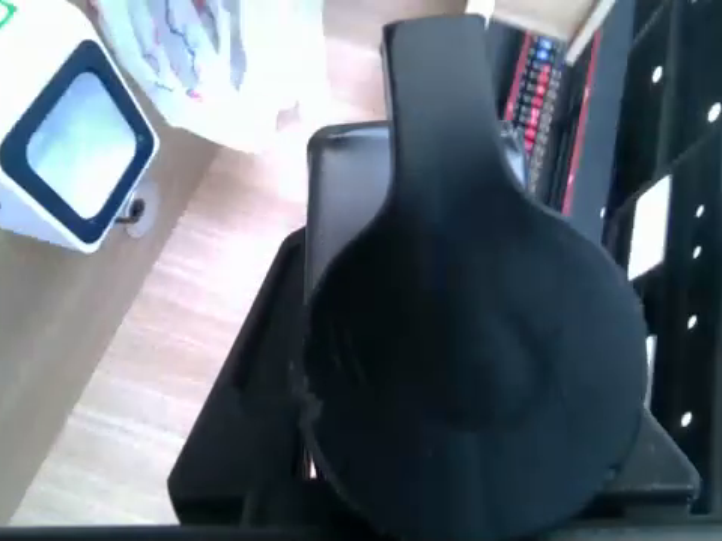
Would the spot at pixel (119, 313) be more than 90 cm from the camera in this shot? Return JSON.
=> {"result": false}
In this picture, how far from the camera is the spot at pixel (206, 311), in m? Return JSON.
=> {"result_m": 0.52}
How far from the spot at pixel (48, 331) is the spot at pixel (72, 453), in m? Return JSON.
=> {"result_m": 0.13}
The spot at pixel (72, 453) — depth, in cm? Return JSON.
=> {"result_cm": 45}
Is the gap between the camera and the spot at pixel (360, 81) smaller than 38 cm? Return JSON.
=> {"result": false}
